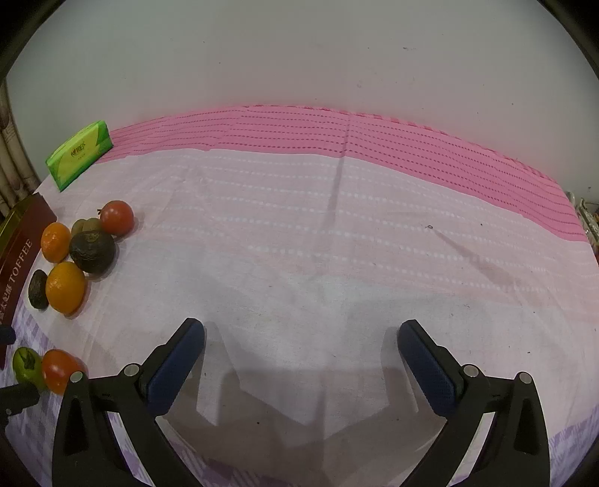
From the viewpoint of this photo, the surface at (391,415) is 85 mm away.
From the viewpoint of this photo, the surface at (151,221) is 162 mm away.
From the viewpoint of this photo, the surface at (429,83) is 226 mm away.
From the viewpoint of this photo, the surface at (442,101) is 240 mm away.
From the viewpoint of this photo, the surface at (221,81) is 281 mm away.
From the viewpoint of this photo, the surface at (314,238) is 150 mm away.
